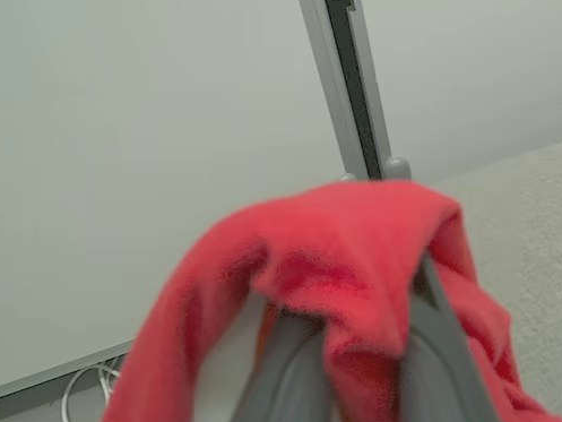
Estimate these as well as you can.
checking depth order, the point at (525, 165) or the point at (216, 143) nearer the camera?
The point at (525, 165) is the nearer one.

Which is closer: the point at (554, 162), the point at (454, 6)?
The point at (554, 162), by the look of it.

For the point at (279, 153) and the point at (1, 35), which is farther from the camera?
Farther: the point at (279, 153)

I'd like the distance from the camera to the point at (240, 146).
Roughly 77.5 cm from the viewpoint.

